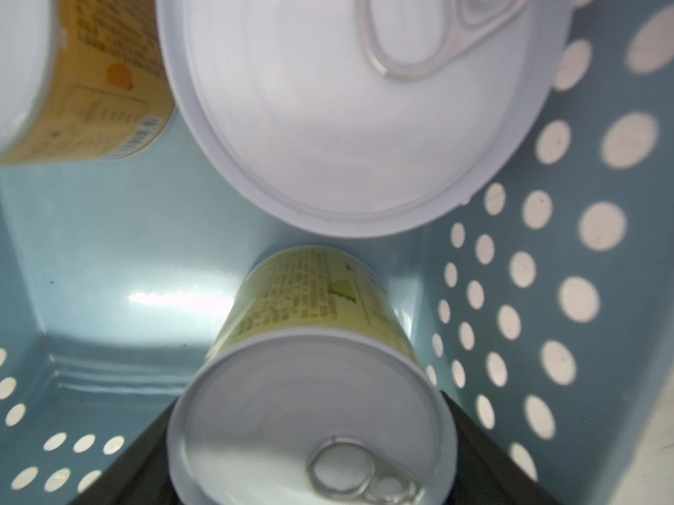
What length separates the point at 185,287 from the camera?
0.430 ft

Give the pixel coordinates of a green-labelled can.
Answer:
[311, 420]

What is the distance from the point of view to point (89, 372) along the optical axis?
14.1 centimetres

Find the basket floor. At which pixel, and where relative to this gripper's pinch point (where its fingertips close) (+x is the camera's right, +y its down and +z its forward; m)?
[92, 244], offset (-0.104, -0.052, 0.024)

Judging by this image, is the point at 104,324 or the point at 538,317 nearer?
the point at 538,317

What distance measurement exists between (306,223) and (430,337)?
9.2 centimetres

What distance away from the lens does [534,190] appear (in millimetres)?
77

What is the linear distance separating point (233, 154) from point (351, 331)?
0.145 ft

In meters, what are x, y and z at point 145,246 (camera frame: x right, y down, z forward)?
(-0.089, -0.003, 0.123)

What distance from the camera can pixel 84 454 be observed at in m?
0.124

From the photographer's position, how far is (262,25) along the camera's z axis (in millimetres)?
52

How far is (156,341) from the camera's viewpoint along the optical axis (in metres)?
0.139

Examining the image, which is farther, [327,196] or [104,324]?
[104,324]

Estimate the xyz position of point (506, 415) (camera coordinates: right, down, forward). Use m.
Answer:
(0.047, 0.043, 0.087)

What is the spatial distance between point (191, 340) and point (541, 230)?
14.9cm

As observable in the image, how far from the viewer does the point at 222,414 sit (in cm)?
6.1

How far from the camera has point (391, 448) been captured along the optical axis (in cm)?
6.4

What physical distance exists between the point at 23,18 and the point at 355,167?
0.071m

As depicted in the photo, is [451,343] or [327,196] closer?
[327,196]
